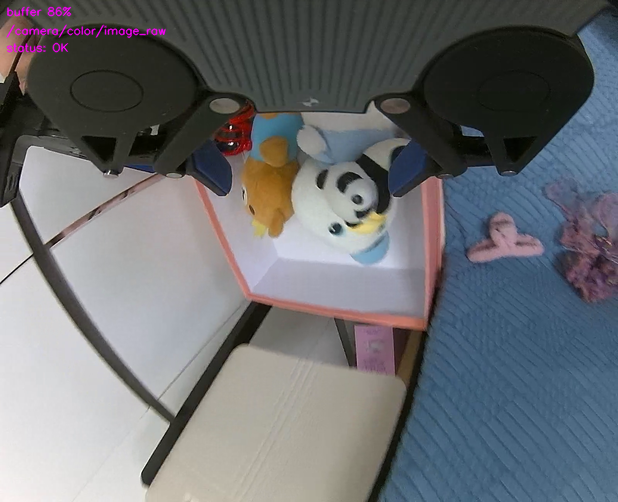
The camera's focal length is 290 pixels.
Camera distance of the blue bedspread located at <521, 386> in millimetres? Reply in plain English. Around 222 mm.
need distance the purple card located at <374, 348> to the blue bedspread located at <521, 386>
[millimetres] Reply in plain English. My estimate is 700 mm.
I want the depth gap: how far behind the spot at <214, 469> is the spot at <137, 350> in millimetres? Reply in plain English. 104 mm.
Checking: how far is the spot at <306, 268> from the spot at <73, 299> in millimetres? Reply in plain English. ~388 mm
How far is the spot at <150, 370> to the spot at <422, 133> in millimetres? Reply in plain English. About 540 mm, straight-line.
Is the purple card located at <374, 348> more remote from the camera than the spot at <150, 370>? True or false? true
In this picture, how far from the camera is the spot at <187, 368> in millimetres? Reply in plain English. Maybe 509 mm.
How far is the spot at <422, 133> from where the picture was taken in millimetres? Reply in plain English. About 71 mm.
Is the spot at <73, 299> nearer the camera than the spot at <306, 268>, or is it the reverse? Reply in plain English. The nearer one is the spot at <73, 299>.
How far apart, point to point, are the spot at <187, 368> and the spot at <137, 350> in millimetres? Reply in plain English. The distance is about 136 mm.
